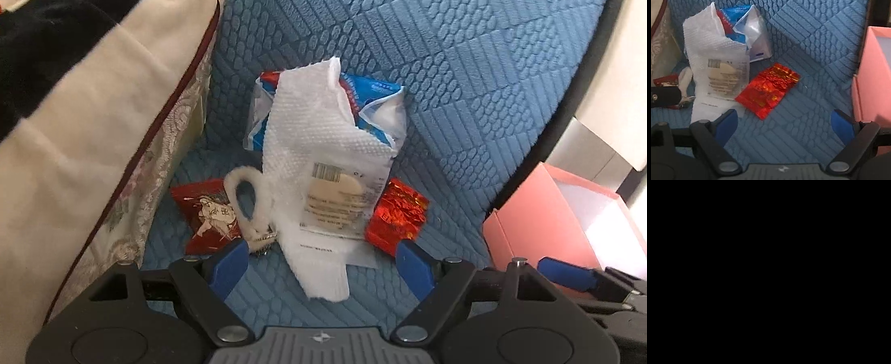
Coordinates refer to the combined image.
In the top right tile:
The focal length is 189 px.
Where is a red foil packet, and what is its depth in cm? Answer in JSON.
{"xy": [769, 90], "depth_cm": 29.3}
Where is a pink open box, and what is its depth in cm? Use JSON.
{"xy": [878, 72], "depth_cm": 17.9}
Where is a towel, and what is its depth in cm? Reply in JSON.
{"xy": [710, 52], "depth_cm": 28.6}
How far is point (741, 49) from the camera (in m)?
0.278
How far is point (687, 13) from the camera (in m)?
0.318
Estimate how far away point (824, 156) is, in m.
0.210
